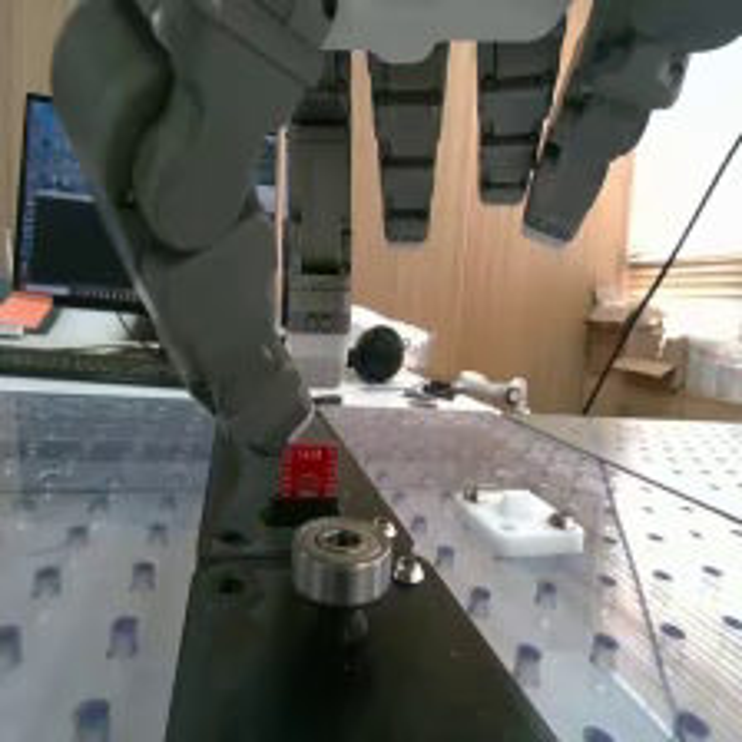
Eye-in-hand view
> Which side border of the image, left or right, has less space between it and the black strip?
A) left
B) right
A) left
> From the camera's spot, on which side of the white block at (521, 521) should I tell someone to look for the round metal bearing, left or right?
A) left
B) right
A) left
